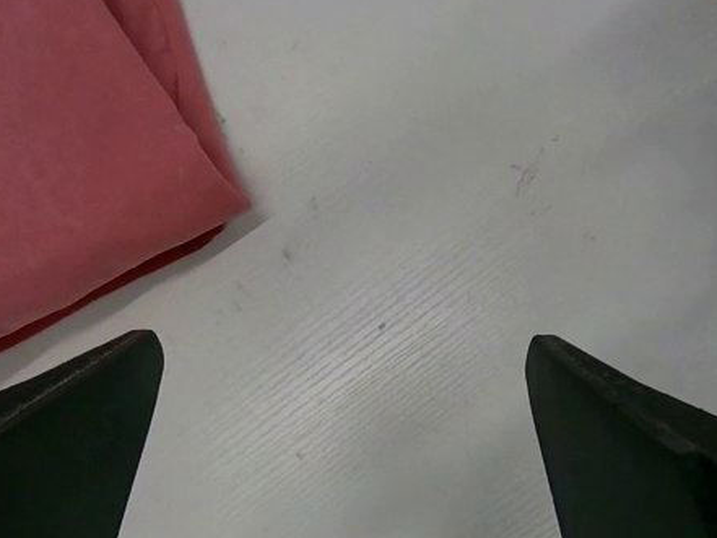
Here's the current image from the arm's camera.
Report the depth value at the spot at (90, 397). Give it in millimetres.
I'd estimate 115 millimetres.
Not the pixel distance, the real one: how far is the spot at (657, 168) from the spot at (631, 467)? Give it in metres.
The distance is about 0.261 metres.
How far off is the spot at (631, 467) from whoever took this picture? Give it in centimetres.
Its depth is about 9.2 centimetres.
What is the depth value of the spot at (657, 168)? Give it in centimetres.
Looks like 31.5 centimetres.
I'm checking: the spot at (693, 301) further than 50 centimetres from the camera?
no
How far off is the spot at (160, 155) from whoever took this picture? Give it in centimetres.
Its depth is about 29.4 centimetres.
